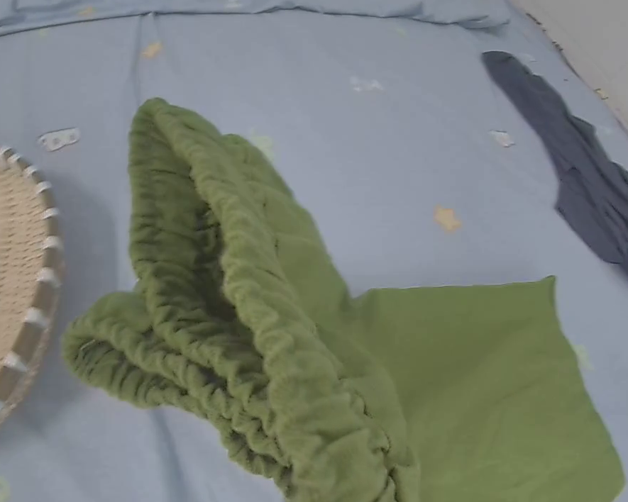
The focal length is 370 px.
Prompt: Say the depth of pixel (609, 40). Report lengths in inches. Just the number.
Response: 29.9

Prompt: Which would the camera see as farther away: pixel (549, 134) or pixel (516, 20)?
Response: pixel (516, 20)

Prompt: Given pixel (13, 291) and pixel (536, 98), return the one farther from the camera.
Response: pixel (536, 98)

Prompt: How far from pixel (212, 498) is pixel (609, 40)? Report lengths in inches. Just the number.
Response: 50.1

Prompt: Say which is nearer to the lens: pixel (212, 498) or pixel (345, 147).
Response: pixel (212, 498)

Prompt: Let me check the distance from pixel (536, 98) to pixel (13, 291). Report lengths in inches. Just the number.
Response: 31.6

